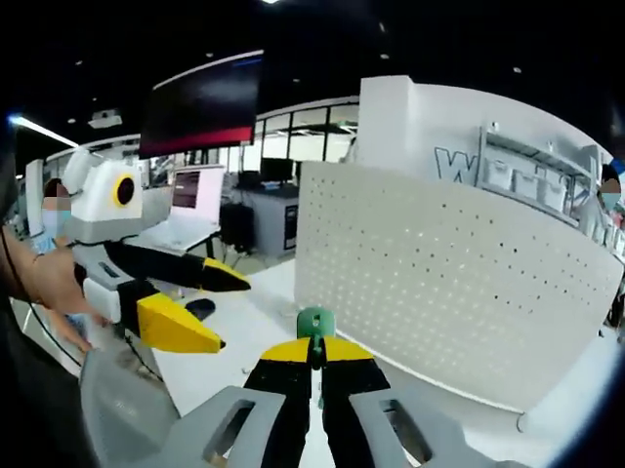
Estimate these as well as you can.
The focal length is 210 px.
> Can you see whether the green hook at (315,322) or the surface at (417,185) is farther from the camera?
the surface at (417,185)
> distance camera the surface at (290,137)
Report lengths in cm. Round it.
430 centimetres
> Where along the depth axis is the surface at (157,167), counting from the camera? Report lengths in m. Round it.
3.27 metres
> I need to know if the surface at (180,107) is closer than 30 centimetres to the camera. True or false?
false
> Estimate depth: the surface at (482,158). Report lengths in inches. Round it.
53 inches
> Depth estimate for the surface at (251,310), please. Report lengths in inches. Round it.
20 inches
